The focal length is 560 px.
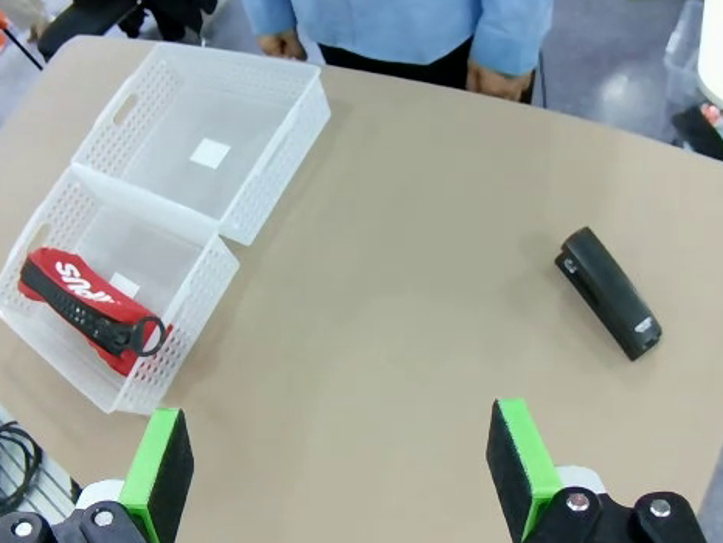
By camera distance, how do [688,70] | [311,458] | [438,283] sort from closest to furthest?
[311,458] < [438,283] < [688,70]

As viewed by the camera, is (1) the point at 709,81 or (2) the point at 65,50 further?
(2) the point at 65,50

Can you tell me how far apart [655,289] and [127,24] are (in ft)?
8.85

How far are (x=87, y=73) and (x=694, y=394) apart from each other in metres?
1.01

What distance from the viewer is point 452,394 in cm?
48.5

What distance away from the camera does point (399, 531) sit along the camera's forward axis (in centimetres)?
44.7

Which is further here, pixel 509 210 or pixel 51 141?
pixel 51 141

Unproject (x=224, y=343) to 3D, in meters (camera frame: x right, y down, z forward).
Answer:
(-0.142, 0.076, 0.573)

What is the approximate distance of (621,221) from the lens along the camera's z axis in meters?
0.50

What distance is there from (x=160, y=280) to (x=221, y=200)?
0.12m

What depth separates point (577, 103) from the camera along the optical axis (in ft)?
5.34

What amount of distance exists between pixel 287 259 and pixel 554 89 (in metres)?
1.41

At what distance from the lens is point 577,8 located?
178.3 cm

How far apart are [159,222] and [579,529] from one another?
0.64m

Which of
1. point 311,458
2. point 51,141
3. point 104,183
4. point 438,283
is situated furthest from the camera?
point 51,141

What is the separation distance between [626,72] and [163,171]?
153.5 cm

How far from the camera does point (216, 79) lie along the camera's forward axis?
715mm

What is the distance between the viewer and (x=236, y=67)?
67.1 cm

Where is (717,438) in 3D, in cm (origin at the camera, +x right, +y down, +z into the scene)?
(30.3, 14.2, 39.7)

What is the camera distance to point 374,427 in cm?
49.3

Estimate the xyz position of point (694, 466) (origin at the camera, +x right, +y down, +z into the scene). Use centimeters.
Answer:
(27.9, 16.3, 39.5)

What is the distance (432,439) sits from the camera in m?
0.47

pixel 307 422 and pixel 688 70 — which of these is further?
pixel 688 70
